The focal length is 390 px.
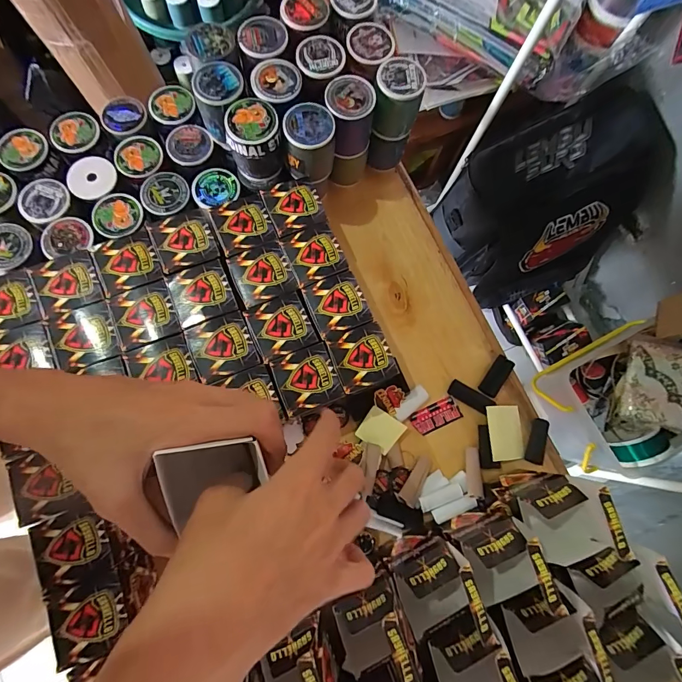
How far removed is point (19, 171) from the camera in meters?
0.45

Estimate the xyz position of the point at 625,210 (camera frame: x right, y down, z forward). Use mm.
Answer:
(718, -330, 972)

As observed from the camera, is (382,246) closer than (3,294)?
No

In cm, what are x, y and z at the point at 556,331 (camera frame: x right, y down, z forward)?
(64.9, -2.7, 116.1)

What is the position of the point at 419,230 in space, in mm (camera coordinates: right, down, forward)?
(106, -149, 522)

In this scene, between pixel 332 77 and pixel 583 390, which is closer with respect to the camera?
pixel 332 77

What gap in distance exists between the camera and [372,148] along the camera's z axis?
0.50 meters

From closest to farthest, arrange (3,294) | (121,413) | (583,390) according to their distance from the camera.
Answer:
(121,413) → (3,294) → (583,390)

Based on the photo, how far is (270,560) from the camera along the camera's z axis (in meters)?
0.18

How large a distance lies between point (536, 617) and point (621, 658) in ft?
0.26

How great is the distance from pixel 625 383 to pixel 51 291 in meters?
1.15

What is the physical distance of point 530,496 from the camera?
1.237 ft

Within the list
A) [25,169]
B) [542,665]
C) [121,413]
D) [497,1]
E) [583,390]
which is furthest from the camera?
[583,390]

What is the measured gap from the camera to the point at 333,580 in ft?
0.72

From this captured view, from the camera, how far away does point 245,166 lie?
44.6cm

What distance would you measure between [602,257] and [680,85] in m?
0.46

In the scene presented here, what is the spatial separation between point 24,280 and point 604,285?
144.5 cm

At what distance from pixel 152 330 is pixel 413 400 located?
29.8cm

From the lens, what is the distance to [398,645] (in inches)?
11.57

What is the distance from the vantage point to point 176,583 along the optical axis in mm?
169

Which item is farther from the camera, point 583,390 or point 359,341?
point 583,390

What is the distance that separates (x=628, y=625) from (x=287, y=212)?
0.52 metres

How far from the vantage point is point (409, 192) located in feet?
1.75
